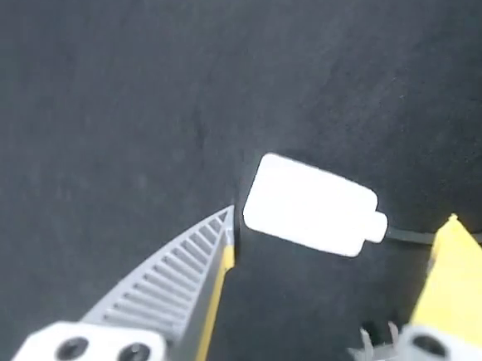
the white outlet socket located at (311, 207) width (mm)	34
est. length of the white outlet socket located at (311, 207) (mm)	61
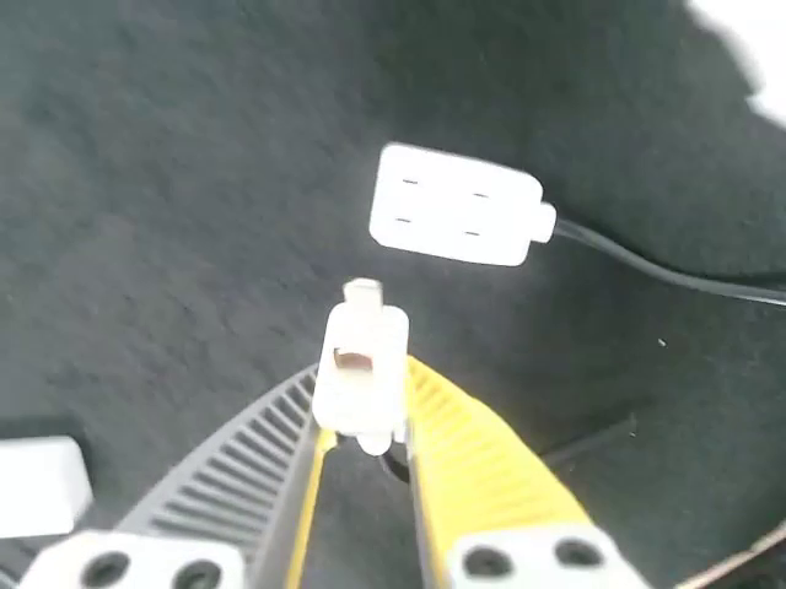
the white outlet block located at (455, 222) width (mm)	31
est. length of the white outlet block located at (455, 222) (mm)	60
